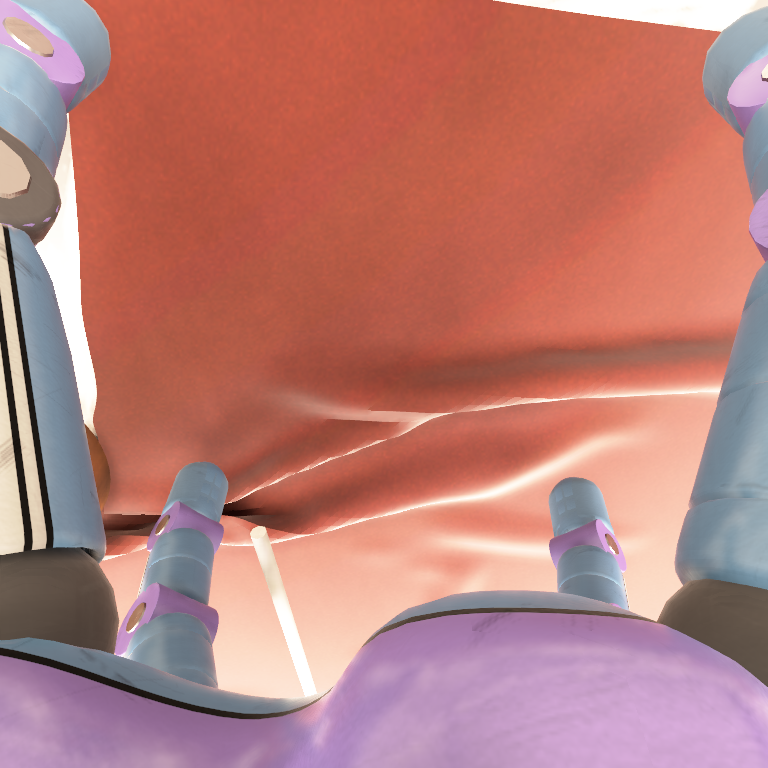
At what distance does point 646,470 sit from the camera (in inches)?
10.93

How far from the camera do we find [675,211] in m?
0.21

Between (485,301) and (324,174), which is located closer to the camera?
(324,174)

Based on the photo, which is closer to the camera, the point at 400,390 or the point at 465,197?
the point at 465,197

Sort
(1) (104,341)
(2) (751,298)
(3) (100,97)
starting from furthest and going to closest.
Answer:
(1) (104,341), (3) (100,97), (2) (751,298)

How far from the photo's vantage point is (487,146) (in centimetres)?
19.4

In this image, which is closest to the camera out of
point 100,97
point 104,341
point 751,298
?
point 751,298

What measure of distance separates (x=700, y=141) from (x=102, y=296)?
9.41 inches

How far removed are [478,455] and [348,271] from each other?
109 mm

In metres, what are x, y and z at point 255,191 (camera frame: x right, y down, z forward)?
(-0.048, -0.071, 0.194)

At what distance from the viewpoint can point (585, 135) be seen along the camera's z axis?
196 mm

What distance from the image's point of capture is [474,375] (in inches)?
8.95

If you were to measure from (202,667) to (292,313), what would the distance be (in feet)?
0.43

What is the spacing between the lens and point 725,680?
0.03m

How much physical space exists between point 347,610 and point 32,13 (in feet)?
0.96

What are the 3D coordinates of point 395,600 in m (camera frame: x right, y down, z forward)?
(0.007, 0.127, 0.307)

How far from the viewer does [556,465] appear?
0.27 meters

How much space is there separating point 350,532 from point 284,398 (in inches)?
3.50

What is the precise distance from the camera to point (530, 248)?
214mm

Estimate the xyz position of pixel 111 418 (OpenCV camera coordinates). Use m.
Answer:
(-0.121, 0.015, 0.232)

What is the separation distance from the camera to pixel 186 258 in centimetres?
20.3

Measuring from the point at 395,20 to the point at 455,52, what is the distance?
0.074ft

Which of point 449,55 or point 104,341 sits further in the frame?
point 104,341
